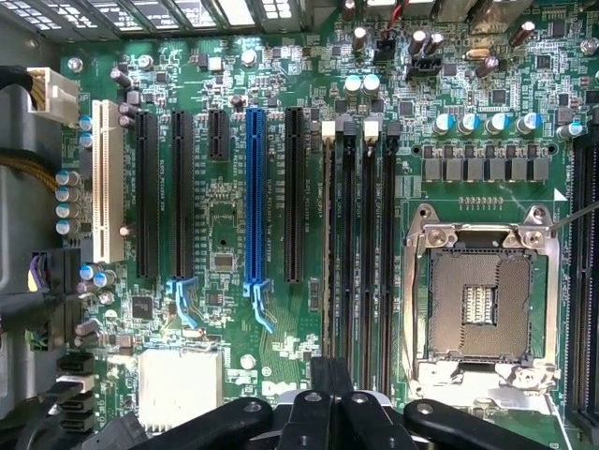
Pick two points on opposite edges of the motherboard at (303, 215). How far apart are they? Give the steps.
Actual span ≈ 27.3 cm
Opposite edges: (58, 207), (573, 225)
Span in the image = √((573 - 58)² + (225 - 207)²) = 515 px
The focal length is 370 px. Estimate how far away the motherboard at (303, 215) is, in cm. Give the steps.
Depth = focal length · actual span / span in the image = 370 · 27.3 / 515 = 19.6 cm
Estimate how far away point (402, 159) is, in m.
0.192
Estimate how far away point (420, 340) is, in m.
0.192
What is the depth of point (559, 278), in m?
0.185
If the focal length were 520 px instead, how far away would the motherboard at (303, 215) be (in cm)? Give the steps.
Depth = focal length · actual span / span in the image = 520 · 27.3 / 515 = 27.6 cm
